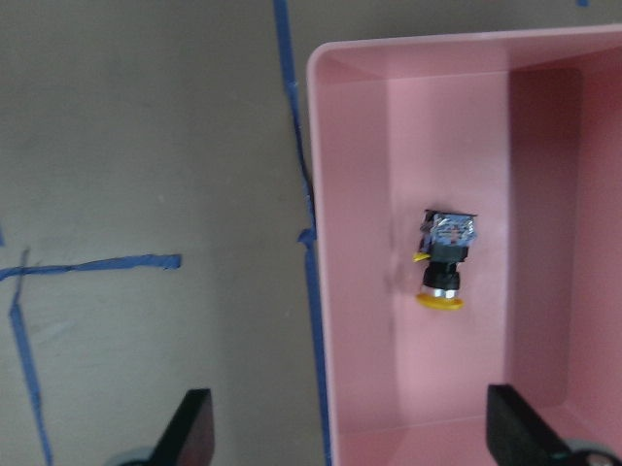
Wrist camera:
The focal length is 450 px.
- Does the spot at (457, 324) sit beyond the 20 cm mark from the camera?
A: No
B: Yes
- B: Yes
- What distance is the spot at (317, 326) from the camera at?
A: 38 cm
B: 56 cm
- A: 38 cm
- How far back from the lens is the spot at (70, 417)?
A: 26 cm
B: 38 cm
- B: 38 cm
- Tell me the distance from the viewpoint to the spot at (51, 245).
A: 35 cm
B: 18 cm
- A: 35 cm
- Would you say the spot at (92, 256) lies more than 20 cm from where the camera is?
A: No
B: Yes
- B: Yes
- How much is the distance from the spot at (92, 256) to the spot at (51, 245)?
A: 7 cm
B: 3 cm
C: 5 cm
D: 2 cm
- B: 3 cm
